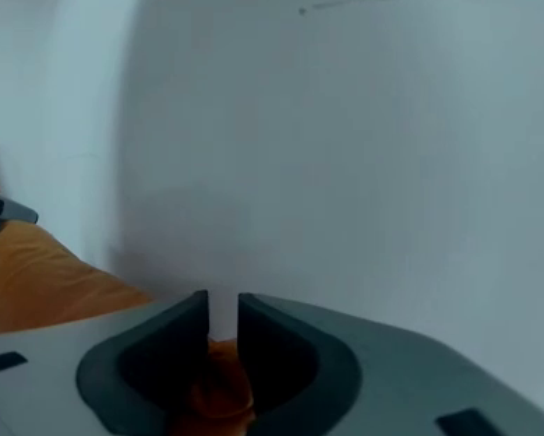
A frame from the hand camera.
Prompt: Depth of pixel (392,67) from the viewer?
A) 0.053 metres
B) 0.036 metres
C) 0.024 metres
D) 0.079 metres
Response: D

Prompt: How far is pixel (237,193) from pixel (219,122)?
A) 0.048 metres
B) 0.022 metres
Response: A

Prompt: How far is pixel (332,305) located from pixel (136,264)?
A) 0.087 metres
B) 0.057 metres
C) 0.133 metres
D) 0.202 metres
Response: D

Prompt: Pixel (136,264) is how far from the camera?
A) 0.333 metres
B) 0.203 metres
C) 0.544 metres
Response: B

Prompt: Measure how far pixel (131,273) and pixel (392,67) are from each other.
A) 0.290 metres
B) 0.070 metres
C) 0.142 metres
Response: A

Prompt: Looking at this photo, what's the depth of pixel (131,273)?
A) 0.213 metres
B) 0.116 metres
Response: A

